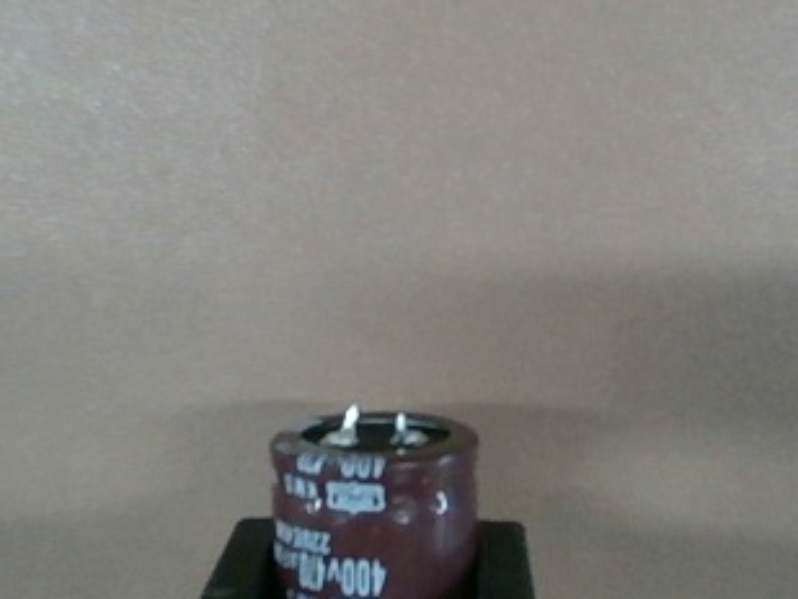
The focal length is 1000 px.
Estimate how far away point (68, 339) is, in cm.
19.2
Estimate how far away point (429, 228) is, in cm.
19.0
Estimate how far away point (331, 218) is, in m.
0.190
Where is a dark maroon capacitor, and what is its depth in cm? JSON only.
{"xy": [375, 512], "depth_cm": 12.9}
